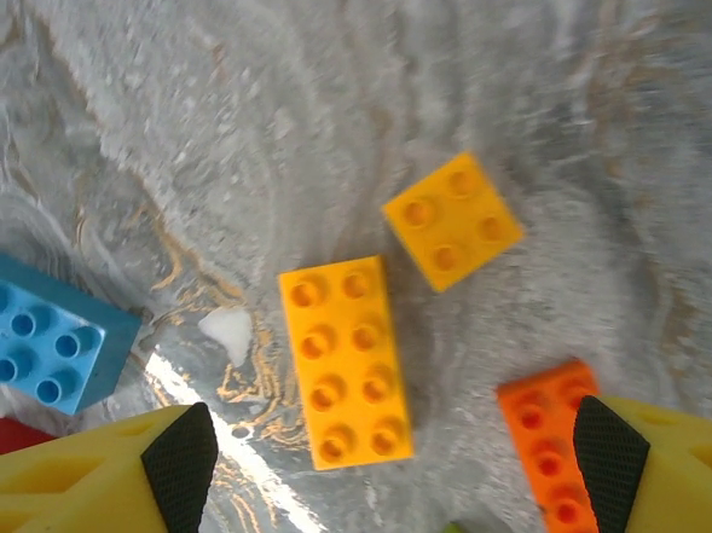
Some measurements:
[request] From fingertips to the yellow-orange brick at (336,306), what's the distance?
(1) 57 millimetres
(2) 92 millimetres
[reply] (1) 57 millimetres
[request] From fingertips to the blue brick at (65,342), what's the distance?
(1) 61 millimetres
(2) 120 millimetres
(3) 168 millimetres
(4) 86 millimetres
[reply] (2) 120 millimetres
[request] From fingertips to the orange brick at (538,405), what's the distance?
(1) 132 millimetres
(2) 75 millimetres
(3) 42 millimetres
(4) 233 millimetres
[reply] (2) 75 millimetres
